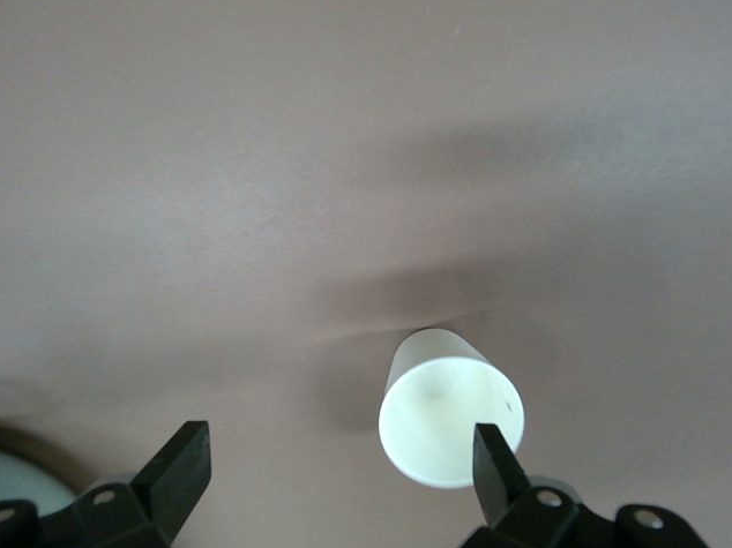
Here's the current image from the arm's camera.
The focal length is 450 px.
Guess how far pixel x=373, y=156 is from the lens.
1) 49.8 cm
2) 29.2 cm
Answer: 2
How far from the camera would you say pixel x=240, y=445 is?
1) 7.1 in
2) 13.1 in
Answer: 2
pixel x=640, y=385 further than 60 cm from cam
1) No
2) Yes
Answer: 1
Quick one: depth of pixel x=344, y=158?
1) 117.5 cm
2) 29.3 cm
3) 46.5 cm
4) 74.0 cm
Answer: 2
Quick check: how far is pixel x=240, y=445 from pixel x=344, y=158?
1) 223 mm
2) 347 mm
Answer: 1
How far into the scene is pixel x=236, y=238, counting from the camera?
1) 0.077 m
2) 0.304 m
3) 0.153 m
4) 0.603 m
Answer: 2
